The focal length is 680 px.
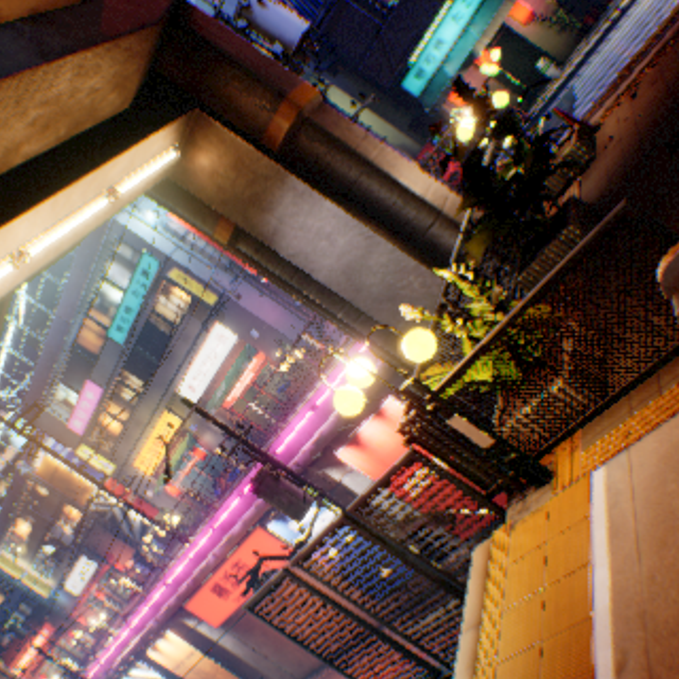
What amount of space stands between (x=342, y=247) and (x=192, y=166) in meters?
3.28

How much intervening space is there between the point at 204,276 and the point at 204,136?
18.7m

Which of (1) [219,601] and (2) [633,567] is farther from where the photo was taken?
(1) [219,601]

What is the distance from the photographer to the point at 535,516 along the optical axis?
20.0 feet

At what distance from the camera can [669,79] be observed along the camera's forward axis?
445 inches

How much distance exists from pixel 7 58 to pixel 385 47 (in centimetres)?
1756

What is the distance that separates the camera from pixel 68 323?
112ft

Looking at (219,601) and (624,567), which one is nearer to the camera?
(624,567)

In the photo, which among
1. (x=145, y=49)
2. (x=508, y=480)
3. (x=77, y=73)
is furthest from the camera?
(x=145, y=49)

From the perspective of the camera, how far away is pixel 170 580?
82.8 ft

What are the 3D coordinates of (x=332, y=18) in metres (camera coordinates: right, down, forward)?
(-0.45, -10.33, 23.35)

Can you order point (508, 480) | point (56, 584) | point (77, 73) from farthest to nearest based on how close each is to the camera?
point (56, 584) > point (77, 73) > point (508, 480)

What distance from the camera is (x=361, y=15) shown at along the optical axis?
23.1 metres

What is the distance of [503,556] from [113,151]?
7.96m

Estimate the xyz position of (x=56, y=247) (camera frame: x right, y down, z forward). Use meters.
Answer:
(-4.30, -1.37, 9.88)

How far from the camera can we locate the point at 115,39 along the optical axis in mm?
9402

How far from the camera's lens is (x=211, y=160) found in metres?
13.0

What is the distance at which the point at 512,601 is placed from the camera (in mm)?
5507

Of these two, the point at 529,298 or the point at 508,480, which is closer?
the point at 529,298

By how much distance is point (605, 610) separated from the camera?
4563 mm

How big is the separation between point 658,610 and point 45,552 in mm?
58107

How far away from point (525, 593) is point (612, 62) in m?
16.1

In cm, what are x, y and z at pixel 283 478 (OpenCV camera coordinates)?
(-157, 373, 1765)
